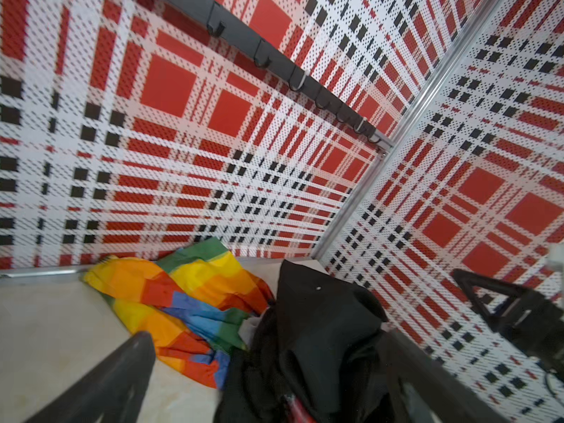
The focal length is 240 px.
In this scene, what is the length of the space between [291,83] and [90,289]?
1.609 ft

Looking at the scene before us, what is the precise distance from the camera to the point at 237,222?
2.129 feet

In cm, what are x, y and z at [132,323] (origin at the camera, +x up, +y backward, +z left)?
(-17.2, -37.5, 24.7)

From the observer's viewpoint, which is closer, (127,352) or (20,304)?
(127,352)

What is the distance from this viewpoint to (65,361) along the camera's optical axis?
0.31 meters

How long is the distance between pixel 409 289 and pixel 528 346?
0.47m

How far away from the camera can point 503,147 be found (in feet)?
2.06

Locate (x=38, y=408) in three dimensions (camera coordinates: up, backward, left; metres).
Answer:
(-0.217, -0.262, 0.287)

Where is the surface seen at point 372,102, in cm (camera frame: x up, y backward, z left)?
(26.7, -63.6, -23.4)

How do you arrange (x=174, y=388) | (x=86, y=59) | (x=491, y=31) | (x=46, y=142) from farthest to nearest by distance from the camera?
(x=491, y=31)
(x=174, y=388)
(x=46, y=142)
(x=86, y=59)

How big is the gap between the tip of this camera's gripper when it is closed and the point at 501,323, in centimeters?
34.1

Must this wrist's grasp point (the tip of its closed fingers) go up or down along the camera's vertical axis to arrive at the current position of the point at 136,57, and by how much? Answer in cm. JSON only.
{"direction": "up", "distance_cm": 24.8}

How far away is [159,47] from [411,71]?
0.63 metres

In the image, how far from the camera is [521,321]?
0.30m

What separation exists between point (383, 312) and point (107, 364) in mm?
492

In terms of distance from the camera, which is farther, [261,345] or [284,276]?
[284,276]

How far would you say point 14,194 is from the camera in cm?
32.4

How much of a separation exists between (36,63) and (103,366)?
0.37 meters

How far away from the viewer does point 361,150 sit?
744 mm

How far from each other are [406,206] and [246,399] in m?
0.66

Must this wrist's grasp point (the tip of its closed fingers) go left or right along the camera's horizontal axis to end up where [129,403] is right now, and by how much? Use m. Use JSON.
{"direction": "left", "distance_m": 0.047}

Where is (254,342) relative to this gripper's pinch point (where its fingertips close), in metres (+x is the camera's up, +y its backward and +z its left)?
(-0.172, -0.334, 0.043)

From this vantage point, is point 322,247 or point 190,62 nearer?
point 190,62

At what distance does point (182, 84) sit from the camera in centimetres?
36.4

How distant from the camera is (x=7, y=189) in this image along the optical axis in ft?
1.04

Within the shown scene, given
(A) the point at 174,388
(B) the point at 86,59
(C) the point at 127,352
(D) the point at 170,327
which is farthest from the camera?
(D) the point at 170,327

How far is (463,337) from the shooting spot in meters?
0.65
